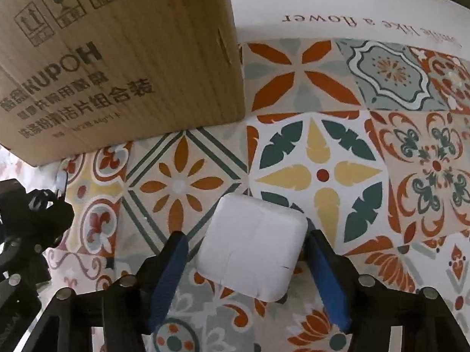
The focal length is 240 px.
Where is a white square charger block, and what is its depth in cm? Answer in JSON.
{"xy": [254, 250], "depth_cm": 9.7}
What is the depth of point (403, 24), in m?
0.21
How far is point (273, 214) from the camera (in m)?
0.10
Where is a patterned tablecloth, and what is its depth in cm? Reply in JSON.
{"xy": [432, 157], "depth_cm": 13.1}
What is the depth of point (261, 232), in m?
0.10
